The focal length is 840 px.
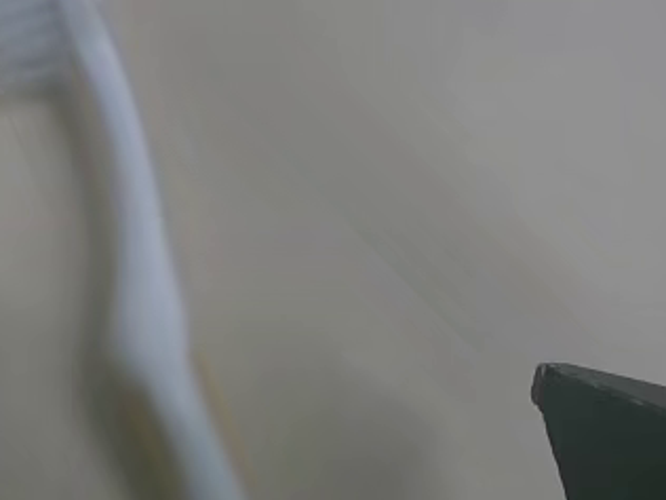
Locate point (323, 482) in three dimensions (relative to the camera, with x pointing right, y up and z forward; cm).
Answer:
(-0.1, -3.0, 10.7)

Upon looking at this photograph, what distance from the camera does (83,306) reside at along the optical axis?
0.351 ft

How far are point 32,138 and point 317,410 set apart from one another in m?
0.054

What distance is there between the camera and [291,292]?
0.114 metres

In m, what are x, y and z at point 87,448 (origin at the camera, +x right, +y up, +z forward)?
(-0.031, -0.025, 0.100)

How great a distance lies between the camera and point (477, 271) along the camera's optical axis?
0.407ft

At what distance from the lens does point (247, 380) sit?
10.8cm

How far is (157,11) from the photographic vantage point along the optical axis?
11.9cm

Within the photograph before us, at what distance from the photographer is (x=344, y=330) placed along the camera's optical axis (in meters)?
0.115

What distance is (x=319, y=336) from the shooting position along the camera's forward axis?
0.373 ft

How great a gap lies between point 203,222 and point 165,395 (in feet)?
0.080

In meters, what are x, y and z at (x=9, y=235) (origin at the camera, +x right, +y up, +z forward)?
(-0.044, 0.002, 0.108)

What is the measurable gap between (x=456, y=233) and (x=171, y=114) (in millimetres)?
44

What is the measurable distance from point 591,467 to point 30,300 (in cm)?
7.1

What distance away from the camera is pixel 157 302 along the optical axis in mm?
108

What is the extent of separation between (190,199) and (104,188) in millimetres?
12

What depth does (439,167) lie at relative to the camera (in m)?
0.127
